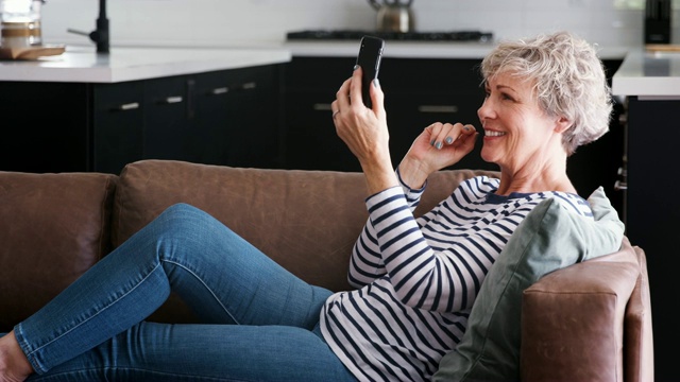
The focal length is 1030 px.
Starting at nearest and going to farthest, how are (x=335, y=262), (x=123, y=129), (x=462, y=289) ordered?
(x=462, y=289) → (x=335, y=262) → (x=123, y=129)

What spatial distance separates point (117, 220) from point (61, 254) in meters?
0.15

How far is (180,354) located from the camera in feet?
6.33

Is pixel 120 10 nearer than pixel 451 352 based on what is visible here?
No

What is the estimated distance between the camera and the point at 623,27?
578 centimetres

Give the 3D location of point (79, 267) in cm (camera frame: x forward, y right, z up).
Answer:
(243, -61, -18)

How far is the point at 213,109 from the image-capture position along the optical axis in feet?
14.7

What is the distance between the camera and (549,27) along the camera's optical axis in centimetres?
580

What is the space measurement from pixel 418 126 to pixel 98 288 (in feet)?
11.5

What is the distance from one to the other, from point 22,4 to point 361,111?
7.92 ft

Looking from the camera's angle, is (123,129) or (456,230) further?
(123,129)

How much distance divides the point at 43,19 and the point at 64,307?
4746 mm

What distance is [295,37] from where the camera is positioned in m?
5.70

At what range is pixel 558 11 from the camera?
582 cm

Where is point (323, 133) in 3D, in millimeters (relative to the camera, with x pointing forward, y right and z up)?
(5480, -87, 307)

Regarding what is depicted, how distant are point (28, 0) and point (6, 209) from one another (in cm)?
166

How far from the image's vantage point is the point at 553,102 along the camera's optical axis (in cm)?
203

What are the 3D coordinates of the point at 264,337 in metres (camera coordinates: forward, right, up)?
(1.95, -0.14, -0.28)

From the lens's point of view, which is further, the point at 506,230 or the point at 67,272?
the point at 67,272

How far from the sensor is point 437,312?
193 cm

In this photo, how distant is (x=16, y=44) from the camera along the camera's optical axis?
3.77m

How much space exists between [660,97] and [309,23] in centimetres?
365

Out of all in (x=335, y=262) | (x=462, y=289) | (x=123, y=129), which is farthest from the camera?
(x=123, y=129)
